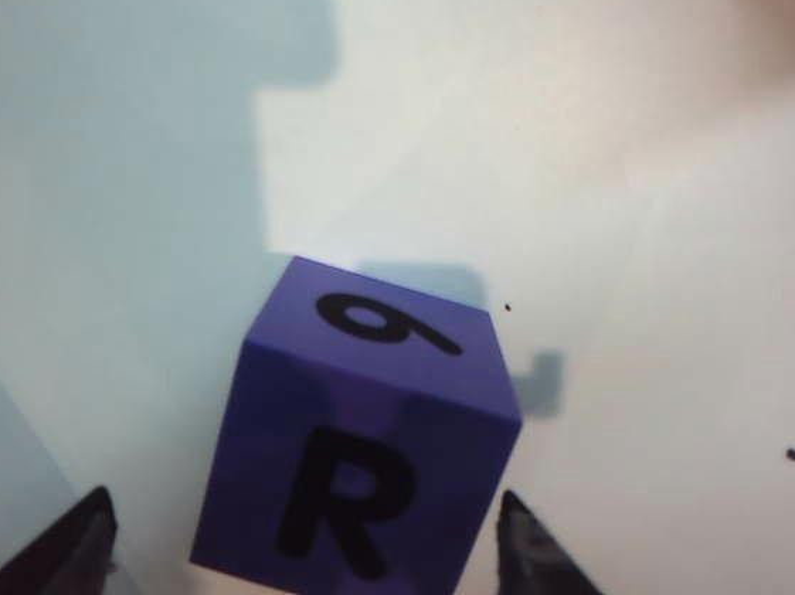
**Please report the left/right offset of the purple block from the gripper. Use inches. Leave out the unit. Count right as positive.**
0.4

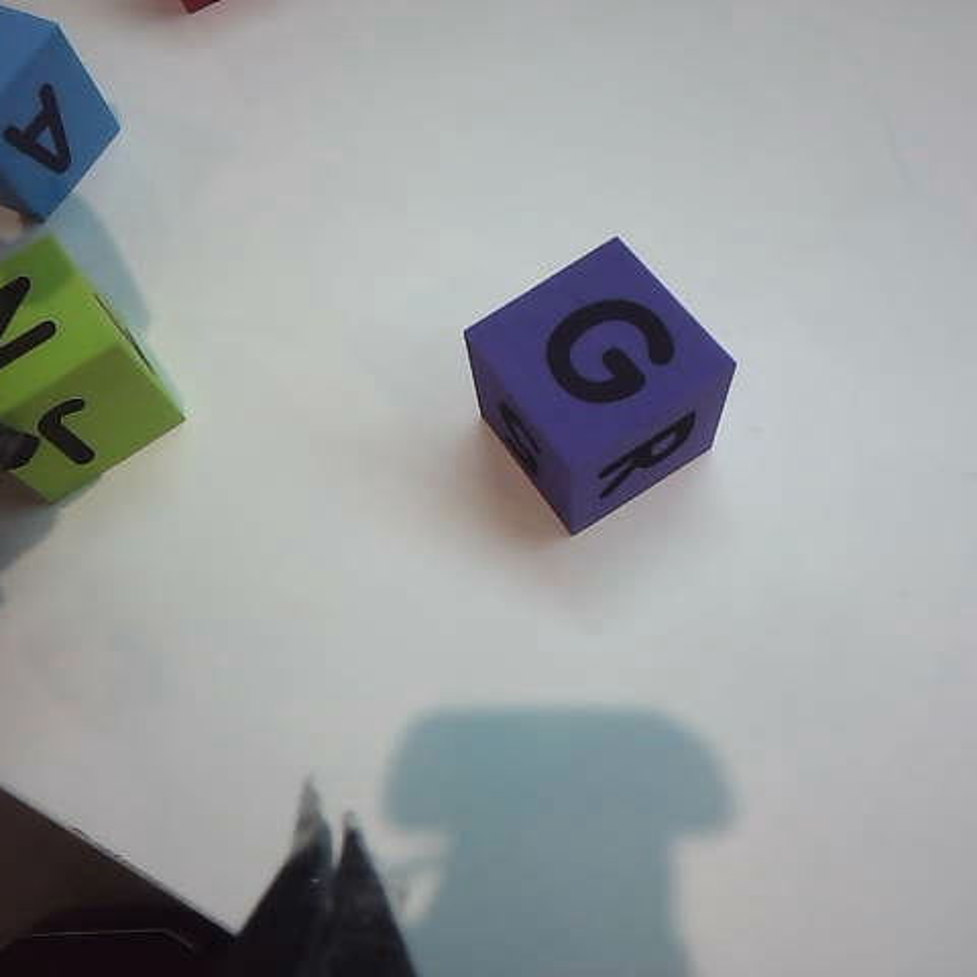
**Please report the left/right offset of the block located at (603,381) from the gripper. Use inches. Leave out the unit. Count right as positive.**
2.1

